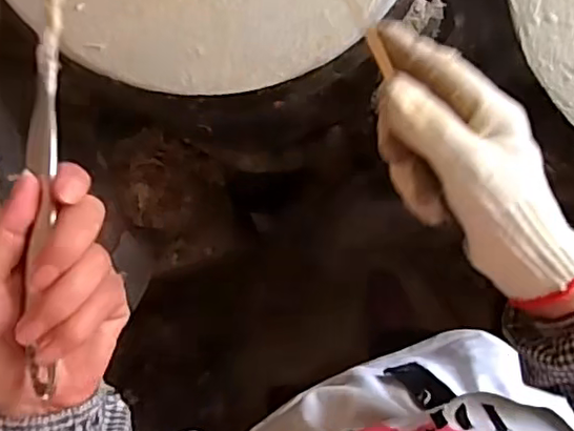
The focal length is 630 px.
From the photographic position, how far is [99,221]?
1.050 ft

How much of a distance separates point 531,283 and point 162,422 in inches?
46.37

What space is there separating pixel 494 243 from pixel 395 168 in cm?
7.2

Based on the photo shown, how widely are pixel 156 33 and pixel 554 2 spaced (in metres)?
0.34

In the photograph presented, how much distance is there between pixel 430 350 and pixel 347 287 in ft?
2.33

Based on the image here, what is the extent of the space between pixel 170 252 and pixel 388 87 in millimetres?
736

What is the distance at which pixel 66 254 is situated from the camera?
1.006 feet

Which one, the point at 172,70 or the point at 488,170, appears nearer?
the point at 488,170

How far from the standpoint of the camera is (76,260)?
0.31 m

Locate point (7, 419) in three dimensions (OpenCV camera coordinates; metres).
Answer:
(-0.133, 0.098, 0.323)

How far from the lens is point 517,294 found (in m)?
0.35

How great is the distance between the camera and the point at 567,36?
1.645ft

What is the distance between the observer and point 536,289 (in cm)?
33.4

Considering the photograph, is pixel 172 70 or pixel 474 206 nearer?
pixel 474 206

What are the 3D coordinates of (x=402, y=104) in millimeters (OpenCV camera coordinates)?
(62, -59, 325)

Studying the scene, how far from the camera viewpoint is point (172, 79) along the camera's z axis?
0.52 metres

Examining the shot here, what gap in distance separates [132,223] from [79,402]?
1.824 ft

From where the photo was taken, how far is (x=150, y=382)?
1.37 m

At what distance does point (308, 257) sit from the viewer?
1.34 m

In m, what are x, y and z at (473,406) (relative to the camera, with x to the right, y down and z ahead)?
(0.109, 0.109, 0.357)
